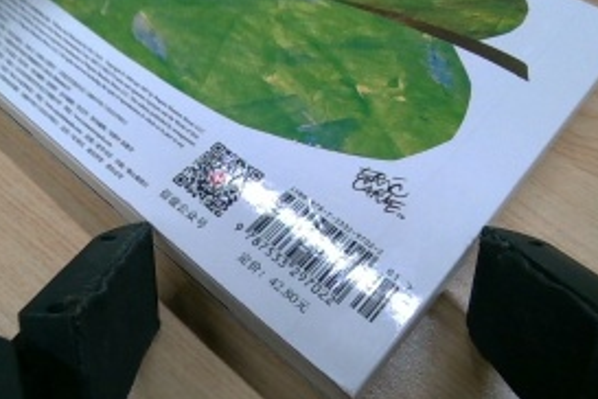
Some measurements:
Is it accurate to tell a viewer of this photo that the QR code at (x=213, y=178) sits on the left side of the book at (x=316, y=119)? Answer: yes
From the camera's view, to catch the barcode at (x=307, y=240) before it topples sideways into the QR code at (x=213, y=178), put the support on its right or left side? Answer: left
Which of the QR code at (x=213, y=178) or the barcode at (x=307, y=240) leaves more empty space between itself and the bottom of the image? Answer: the QR code
